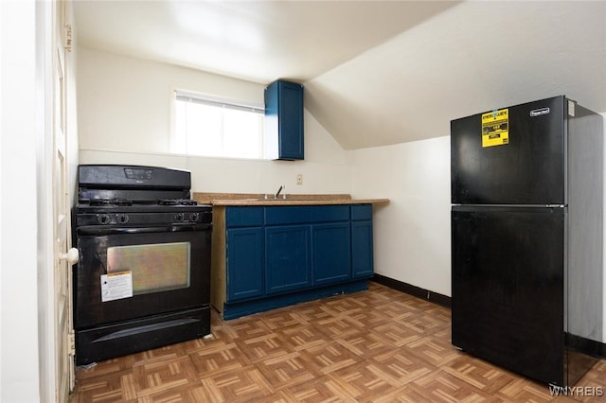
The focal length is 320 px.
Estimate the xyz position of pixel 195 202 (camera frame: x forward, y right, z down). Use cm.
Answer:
(245, -82, 1)

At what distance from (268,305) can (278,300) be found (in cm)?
10

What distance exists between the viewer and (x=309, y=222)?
9.62 ft

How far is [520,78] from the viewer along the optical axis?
2.11m

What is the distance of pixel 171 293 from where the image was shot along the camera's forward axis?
2127mm

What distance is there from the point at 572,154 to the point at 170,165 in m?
2.87

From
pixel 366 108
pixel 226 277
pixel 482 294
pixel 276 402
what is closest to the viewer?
pixel 276 402

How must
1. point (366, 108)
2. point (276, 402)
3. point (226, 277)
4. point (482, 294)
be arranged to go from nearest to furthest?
point (276, 402) < point (482, 294) < point (226, 277) < point (366, 108)

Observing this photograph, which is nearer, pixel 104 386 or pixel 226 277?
pixel 104 386

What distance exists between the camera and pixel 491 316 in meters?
1.84

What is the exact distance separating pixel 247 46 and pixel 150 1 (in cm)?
77

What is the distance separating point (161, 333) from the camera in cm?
208

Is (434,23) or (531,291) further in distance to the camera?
(434,23)

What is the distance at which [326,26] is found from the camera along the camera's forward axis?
2.26 meters

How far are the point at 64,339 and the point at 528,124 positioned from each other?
252 cm

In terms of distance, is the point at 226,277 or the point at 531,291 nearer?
the point at 531,291

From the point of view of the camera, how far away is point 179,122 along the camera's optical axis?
305 cm

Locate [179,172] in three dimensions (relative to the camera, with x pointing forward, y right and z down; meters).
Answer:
(2.61, -1.00, -0.23)

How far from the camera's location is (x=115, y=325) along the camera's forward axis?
1.95 meters

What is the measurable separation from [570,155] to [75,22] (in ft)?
10.4

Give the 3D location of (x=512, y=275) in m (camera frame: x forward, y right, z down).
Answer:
(1.76, 1.15, 0.41)

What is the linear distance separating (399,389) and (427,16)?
2214mm

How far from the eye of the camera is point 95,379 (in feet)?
5.71
